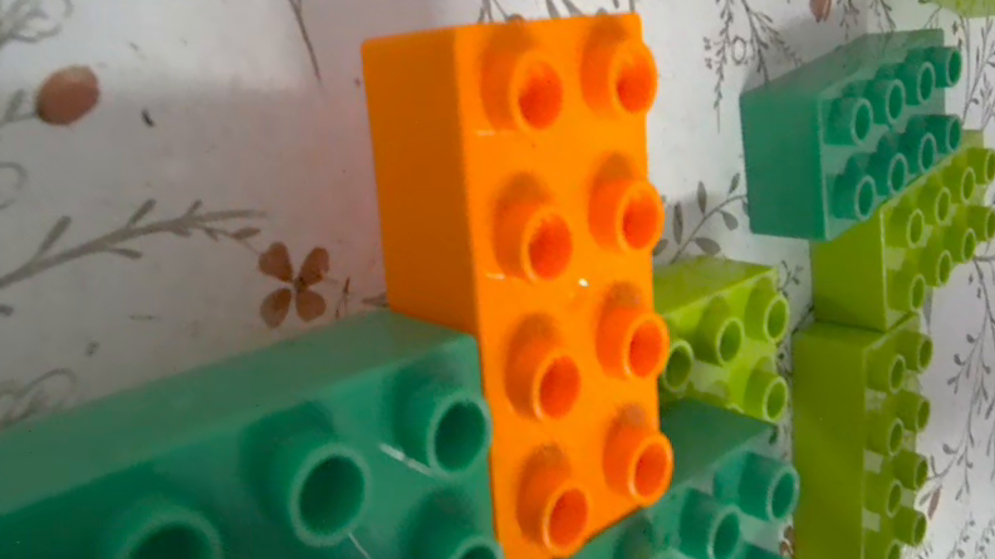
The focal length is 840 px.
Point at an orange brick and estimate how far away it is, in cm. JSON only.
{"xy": [504, 111], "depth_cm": 9.2}
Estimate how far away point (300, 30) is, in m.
0.115
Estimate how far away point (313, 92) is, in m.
0.117
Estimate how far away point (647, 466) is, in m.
0.112
